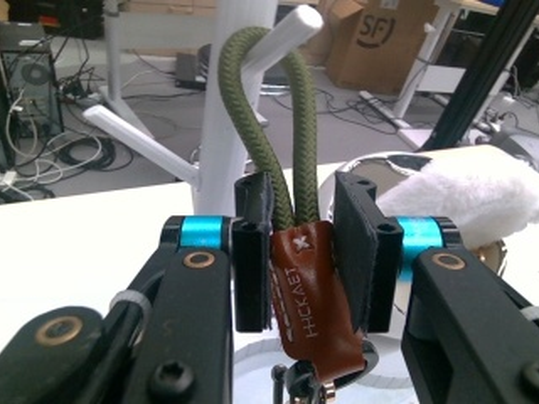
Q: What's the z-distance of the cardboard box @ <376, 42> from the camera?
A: around 245.4 centimetres
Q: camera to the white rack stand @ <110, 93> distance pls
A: around 164.3 centimetres
